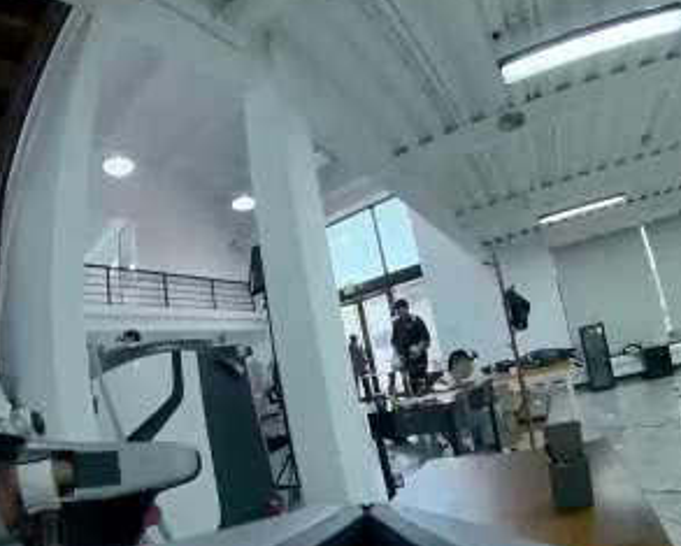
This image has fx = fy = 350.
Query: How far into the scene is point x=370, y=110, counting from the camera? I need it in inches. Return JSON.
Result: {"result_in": 100.4}
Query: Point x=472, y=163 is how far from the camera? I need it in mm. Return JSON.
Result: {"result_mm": 3413}
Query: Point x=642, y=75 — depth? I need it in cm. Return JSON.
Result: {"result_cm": 195.9}
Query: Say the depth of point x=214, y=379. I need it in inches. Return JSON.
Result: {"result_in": 55.6}
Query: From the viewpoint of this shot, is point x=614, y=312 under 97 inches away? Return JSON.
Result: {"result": false}
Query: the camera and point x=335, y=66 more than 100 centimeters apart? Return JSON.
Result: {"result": true}
